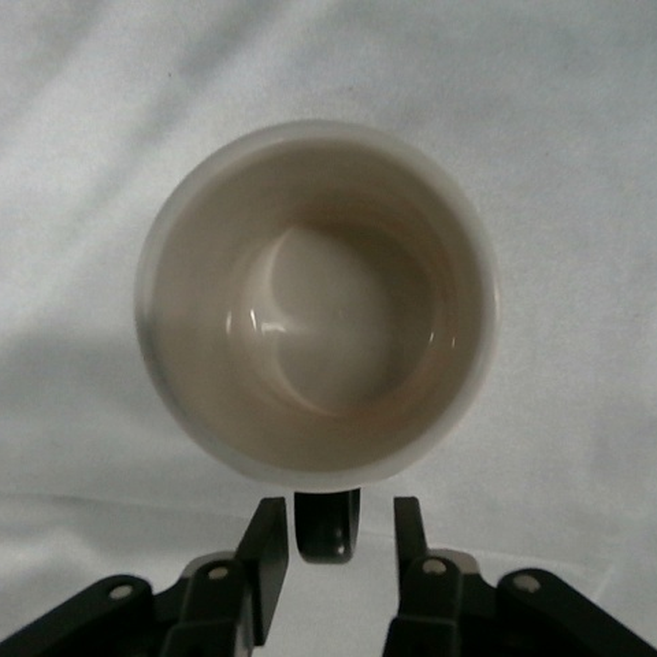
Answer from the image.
Operator: Not the length, the width: how wide is the cup @ (318, 297)? Measure in cm. Tell me briefly.
Robot: Close to 10.7 cm.
Operator: distance the cloth @ (624, 140) and the cup @ (318, 297)
Measure in cm. Tell me briefly.
Robot: Roughly 14.3 cm in a straight line.
Operator: Give me the range from the camera to the cloth @ (624, 140). Measure in cm. Tell me briefly.
Robot: Close to 21.7 cm.
